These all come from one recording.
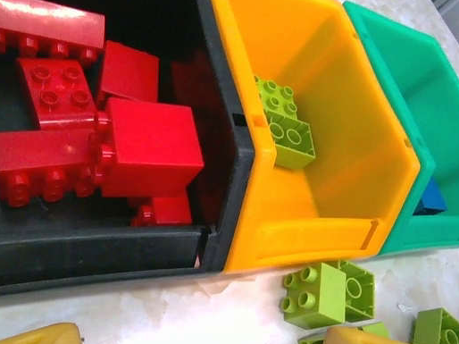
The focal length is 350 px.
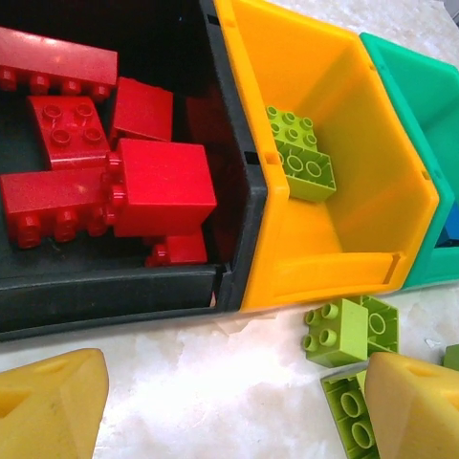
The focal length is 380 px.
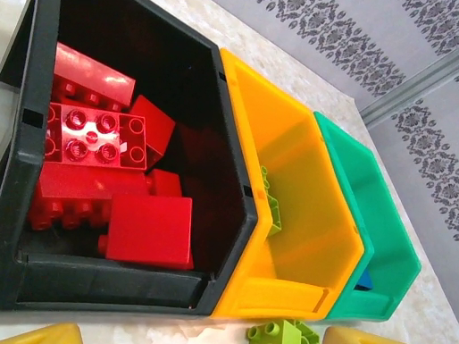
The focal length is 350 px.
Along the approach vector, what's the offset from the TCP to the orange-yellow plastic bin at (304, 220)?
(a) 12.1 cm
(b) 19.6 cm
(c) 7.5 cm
b
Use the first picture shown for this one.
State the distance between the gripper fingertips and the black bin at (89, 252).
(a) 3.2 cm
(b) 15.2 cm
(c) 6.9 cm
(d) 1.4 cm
c
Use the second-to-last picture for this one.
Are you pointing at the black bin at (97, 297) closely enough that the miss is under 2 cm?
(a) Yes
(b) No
b
